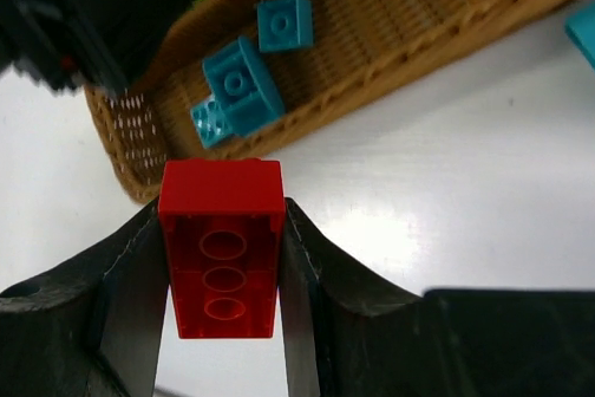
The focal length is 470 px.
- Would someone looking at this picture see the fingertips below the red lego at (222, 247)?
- no
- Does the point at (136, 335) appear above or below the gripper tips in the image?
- below
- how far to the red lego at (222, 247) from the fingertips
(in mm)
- 22 millimetres
